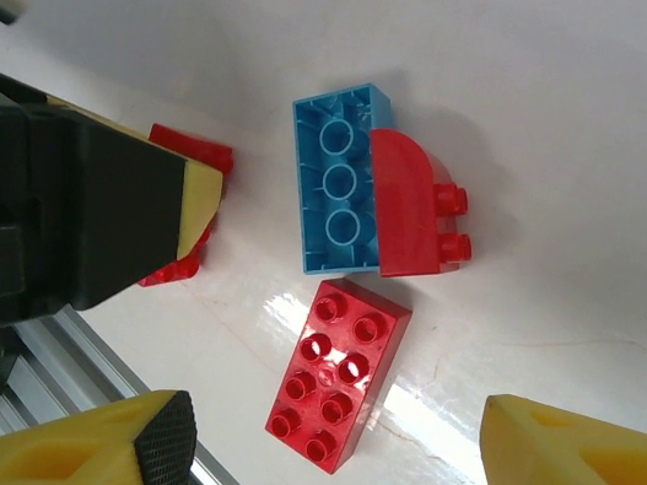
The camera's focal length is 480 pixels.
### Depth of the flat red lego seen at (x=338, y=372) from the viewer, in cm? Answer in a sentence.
Looking through the camera, the flat red lego seen at (x=338, y=372) is about 16.9cm away.

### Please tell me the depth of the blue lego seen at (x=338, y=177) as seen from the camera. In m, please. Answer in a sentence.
Along the camera's viewing axis, the blue lego seen at (x=338, y=177) is 0.172m out.

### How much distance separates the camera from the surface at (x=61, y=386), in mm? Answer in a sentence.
Along the camera's viewing axis, the surface at (x=61, y=386) is 270mm out.

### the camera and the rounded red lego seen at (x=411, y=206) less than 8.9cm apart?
nope

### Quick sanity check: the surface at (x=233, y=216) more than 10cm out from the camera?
yep

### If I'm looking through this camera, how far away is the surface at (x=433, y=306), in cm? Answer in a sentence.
The camera sees the surface at (x=433, y=306) at a depth of 17.6cm.

